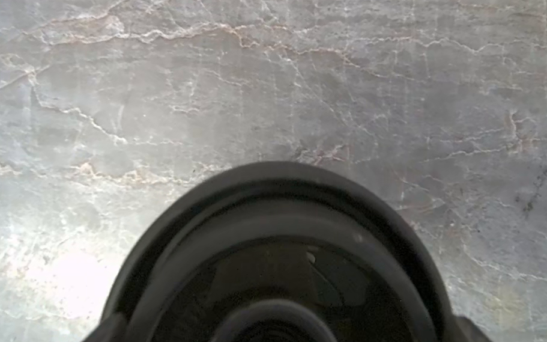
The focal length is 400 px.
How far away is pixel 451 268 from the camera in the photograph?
219 millimetres

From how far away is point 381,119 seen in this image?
0.212 meters

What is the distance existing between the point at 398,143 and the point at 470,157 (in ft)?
0.130

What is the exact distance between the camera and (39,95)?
207mm

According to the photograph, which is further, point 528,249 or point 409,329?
point 528,249

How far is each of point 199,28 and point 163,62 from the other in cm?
2.5

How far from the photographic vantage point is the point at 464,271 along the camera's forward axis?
21.9cm

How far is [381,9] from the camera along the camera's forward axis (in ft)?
0.681

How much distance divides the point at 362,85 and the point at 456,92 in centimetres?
5.1

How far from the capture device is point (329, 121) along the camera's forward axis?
211 mm

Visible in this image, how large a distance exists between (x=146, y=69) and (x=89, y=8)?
0.042 metres

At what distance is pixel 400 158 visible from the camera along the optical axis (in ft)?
0.702

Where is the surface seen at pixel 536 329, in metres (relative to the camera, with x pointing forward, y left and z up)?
(0.223, -0.139, -0.077)

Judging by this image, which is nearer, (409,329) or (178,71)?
(409,329)

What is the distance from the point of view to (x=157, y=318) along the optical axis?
0.094m

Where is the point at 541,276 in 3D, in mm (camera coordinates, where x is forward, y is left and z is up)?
(221, -143, -51)

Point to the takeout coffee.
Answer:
(277, 238)
